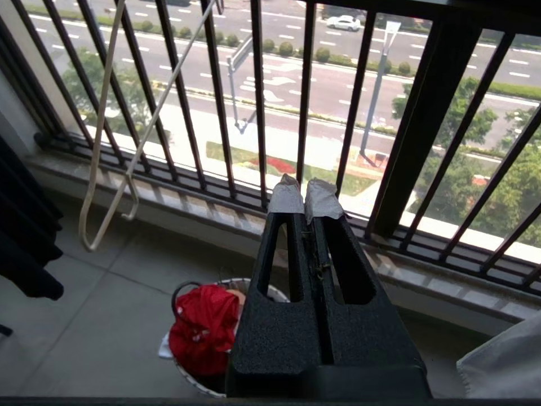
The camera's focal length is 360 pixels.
camera range to the garment at (203, 326):
1.0 metres
camera range to the point at (482, 362):
0.8 metres
camera range to the point at (26, 321):
1.4 metres
camera range to the point at (166, 243):
1.6 metres
camera range to the point at (155, 78):
1.1 metres
camera range to the point at (41, 149):
1.6 metres
